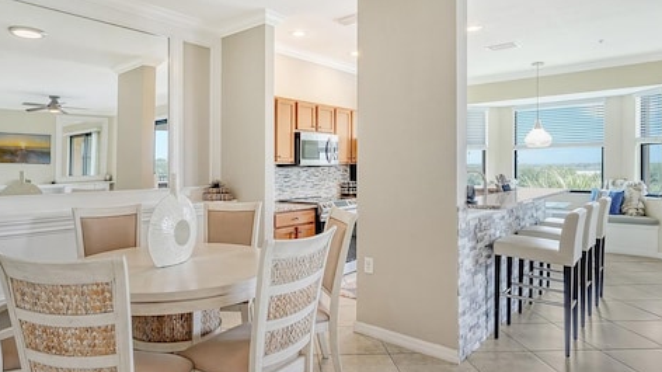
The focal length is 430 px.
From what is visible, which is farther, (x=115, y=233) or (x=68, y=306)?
(x=115, y=233)

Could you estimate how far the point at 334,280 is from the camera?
95.9 inches

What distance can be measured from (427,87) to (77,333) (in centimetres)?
239

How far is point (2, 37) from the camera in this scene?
9.20ft

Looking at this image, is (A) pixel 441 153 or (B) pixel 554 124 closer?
(A) pixel 441 153

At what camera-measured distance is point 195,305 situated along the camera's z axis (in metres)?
1.69

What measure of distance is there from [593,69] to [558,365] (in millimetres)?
4727

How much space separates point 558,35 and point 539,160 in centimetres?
306

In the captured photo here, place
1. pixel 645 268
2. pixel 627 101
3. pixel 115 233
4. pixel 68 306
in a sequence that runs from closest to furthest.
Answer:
1. pixel 68 306
2. pixel 115 233
3. pixel 645 268
4. pixel 627 101

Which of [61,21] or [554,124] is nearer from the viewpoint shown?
[61,21]

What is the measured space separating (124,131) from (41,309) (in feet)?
8.11

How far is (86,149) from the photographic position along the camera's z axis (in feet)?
10.7

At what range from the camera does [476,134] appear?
7.77 metres

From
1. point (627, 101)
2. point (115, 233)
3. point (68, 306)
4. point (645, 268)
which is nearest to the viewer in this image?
point (68, 306)

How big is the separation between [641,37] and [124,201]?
18.2ft

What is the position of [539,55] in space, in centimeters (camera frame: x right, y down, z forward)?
(258, -164, 564)

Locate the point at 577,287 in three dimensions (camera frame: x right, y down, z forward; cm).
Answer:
(175, 72, 333)

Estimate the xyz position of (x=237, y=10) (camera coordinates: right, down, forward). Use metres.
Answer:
(-0.84, -1.57, 3.75)

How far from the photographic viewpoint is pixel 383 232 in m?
3.11

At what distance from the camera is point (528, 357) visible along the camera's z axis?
117 inches

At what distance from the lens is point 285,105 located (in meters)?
4.78

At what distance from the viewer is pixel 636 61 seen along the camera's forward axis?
5.83 m

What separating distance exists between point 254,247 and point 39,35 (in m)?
2.29
